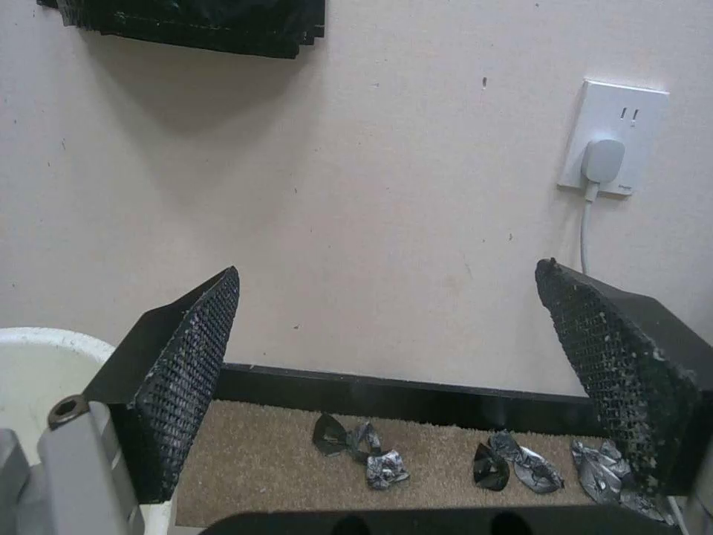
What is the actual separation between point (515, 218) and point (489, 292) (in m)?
0.088

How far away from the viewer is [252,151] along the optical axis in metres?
0.435

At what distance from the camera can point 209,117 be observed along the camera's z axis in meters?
0.420

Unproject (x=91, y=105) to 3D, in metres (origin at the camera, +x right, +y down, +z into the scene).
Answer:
(-0.315, -0.142, 0.416)

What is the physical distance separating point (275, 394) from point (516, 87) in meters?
0.467

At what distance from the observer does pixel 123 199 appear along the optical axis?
1.507 feet

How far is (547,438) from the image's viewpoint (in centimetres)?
57.9

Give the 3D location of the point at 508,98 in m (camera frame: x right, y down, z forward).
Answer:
(0.174, -0.147, 0.416)

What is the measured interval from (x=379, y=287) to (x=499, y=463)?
275mm

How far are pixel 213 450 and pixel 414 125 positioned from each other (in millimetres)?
432

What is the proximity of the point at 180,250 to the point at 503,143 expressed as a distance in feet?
1.421

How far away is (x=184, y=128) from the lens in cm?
42.5

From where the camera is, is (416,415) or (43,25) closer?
(43,25)

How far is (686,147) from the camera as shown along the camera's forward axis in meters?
0.436

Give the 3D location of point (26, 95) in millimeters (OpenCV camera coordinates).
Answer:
(-389, -150, 413)

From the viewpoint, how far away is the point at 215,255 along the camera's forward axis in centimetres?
48.8

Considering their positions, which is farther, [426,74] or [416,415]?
[416,415]

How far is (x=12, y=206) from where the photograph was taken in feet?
1.524

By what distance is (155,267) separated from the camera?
1.627 feet

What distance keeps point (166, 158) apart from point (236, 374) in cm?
26.1
